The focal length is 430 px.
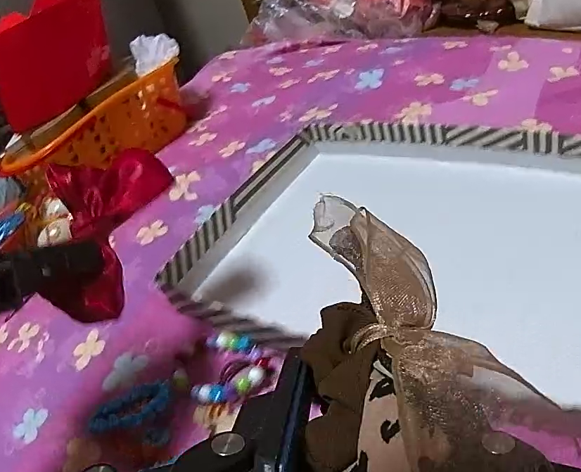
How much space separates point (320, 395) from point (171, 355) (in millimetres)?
216

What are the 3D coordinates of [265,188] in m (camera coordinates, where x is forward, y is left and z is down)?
(0.400, 0.023, -0.043)

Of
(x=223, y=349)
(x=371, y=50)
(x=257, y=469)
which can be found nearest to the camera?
(x=257, y=469)

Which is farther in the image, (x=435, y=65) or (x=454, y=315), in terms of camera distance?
(x=435, y=65)

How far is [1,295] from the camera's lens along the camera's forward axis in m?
0.14

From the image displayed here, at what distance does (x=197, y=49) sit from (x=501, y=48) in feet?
4.74

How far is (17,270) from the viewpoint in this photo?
15.7cm

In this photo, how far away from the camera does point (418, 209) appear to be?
0.33m

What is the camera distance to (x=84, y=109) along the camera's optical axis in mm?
572

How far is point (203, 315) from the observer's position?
0.30 meters

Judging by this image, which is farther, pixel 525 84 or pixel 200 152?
pixel 200 152

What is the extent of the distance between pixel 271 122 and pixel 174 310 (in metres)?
0.33

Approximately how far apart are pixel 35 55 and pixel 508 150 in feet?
1.91

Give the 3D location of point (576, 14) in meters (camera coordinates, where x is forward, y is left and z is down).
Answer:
(0.634, -0.541, -0.449)

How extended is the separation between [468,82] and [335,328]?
47.4 cm

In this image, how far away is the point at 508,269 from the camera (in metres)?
0.25

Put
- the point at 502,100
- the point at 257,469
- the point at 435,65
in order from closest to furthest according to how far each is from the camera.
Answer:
the point at 257,469, the point at 502,100, the point at 435,65

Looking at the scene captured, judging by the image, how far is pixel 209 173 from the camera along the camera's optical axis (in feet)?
1.60

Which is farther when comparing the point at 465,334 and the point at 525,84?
the point at 525,84

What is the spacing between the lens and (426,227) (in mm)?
310

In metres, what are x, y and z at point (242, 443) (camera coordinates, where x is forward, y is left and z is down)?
(0.080, 0.011, 0.042)

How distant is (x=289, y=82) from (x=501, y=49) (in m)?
0.35

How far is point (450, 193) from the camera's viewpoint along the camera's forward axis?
1.089 ft
